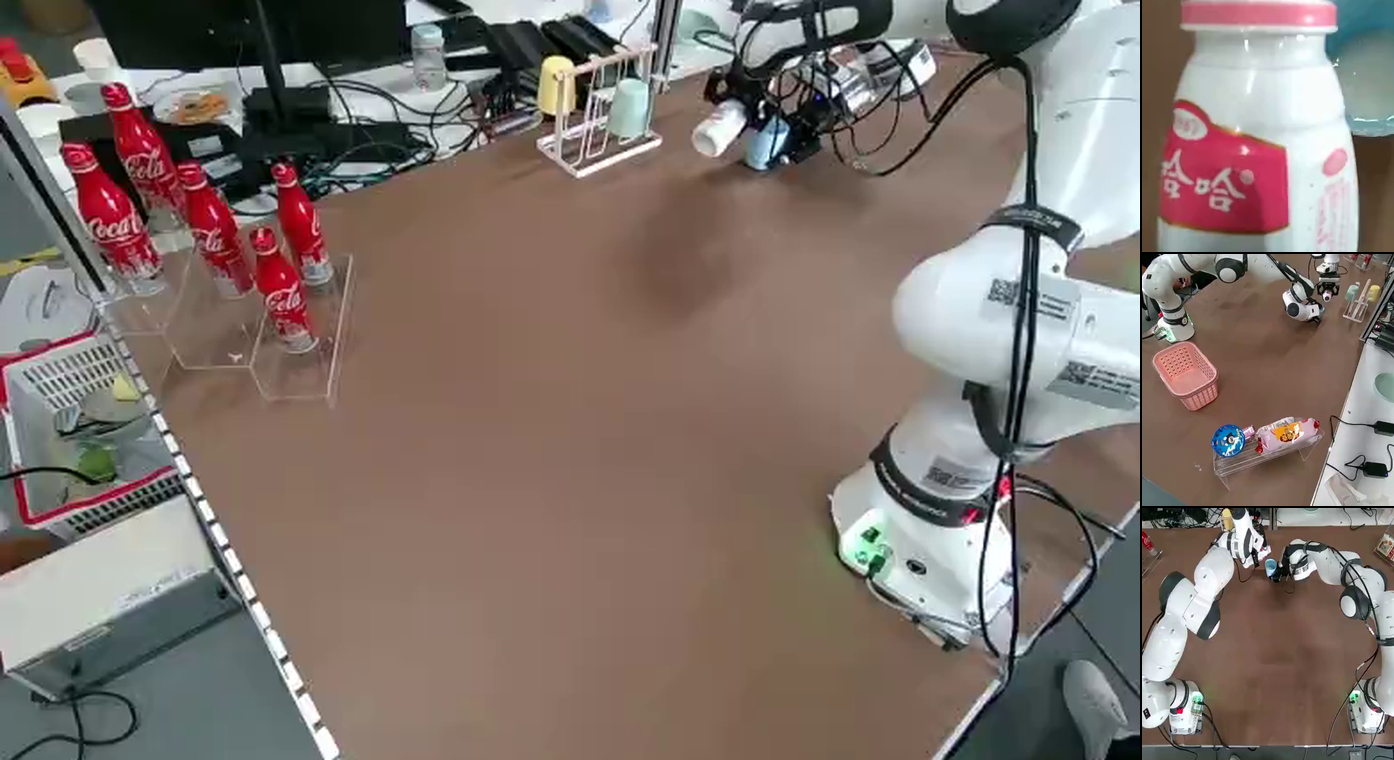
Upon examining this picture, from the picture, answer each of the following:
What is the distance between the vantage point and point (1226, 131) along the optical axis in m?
0.079

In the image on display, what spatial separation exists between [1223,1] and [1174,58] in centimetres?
20.4

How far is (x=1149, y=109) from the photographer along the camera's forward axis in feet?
0.907

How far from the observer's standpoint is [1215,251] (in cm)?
8.2

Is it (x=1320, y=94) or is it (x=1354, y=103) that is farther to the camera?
(x=1354, y=103)

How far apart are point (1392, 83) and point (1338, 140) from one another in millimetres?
130

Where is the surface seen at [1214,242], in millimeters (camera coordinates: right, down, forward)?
(-12, 27, 82)

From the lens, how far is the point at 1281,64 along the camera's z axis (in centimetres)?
8.1

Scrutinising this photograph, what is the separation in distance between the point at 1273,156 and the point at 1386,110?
145 mm

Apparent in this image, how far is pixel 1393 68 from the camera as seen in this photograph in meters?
0.200

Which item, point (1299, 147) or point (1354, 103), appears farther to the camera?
point (1354, 103)

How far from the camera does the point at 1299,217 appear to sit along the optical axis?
8.2cm

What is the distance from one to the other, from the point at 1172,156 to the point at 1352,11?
0.138 m

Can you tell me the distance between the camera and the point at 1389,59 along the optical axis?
201 mm

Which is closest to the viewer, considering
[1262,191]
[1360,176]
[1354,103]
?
[1262,191]

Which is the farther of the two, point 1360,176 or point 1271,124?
point 1360,176

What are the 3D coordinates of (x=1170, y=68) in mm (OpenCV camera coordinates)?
(-74, -44, 273)

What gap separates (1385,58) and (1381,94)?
0.070 feet

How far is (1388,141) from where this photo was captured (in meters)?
0.233

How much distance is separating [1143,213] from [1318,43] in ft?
0.765

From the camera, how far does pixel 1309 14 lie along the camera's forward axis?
0.080 meters

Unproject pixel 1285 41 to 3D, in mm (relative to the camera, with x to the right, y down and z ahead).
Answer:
(4, -19, 80)

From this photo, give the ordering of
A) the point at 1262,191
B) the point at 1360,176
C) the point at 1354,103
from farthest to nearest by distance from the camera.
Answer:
the point at 1360,176 → the point at 1354,103 → the point at 1262,191
